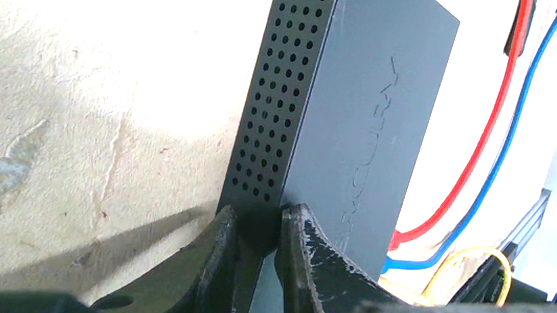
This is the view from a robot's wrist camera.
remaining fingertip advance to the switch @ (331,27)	1.4 inches
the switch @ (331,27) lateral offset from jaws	right: 0.8 inches
